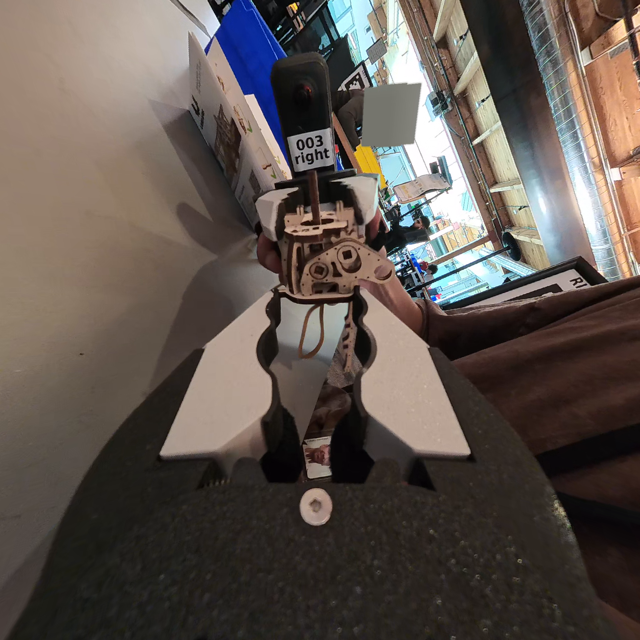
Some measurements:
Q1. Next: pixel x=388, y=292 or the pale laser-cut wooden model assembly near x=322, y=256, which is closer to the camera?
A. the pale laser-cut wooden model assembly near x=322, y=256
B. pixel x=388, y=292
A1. A

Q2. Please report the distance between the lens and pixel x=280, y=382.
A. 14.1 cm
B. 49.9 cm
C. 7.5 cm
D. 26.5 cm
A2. D

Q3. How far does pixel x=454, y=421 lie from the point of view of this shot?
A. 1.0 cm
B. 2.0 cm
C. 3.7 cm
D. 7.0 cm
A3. D

